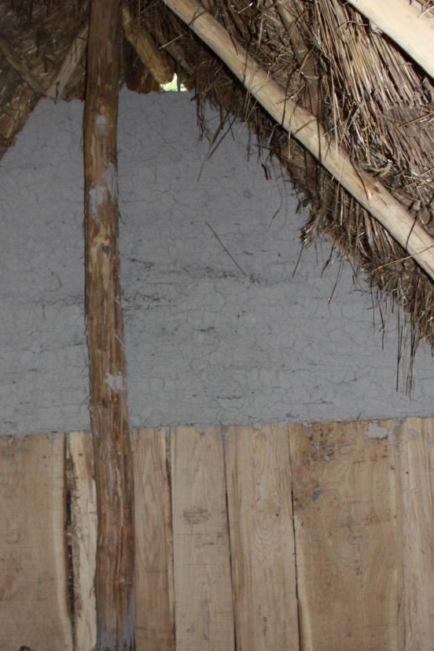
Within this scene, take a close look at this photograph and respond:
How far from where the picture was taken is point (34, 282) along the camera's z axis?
13.7ft

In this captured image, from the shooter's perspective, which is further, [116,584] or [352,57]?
[116,584]

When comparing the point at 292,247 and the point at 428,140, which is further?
the point at 292,247

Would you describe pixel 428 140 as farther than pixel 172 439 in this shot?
No

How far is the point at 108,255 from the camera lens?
159 inches

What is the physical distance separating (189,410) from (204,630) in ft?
3.55

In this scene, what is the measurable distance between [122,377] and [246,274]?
807 millimetres

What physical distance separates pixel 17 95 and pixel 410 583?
3041 millimetres

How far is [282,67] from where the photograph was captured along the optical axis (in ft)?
10.1

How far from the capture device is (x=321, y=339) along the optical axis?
4120 mm

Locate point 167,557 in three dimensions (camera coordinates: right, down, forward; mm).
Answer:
(-240, 1135, 3947)

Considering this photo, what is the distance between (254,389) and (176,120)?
1.42 metres

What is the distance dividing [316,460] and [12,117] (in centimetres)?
227

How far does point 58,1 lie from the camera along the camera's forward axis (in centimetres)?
392

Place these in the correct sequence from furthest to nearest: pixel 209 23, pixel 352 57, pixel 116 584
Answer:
pixel 116 584 > pixel 209 23 > pixel 352 57

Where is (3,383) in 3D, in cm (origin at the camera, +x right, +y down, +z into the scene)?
(-109, 29, 413)

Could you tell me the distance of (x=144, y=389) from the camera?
4117mm

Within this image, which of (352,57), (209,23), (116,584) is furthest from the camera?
(116,584)

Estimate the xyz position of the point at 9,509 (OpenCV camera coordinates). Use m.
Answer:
(-1.04, 0.91, 4.00)

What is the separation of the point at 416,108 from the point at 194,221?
6.11ft

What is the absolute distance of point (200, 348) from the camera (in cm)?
413

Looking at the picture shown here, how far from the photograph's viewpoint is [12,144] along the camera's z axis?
14.0ft

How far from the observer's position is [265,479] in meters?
3.94
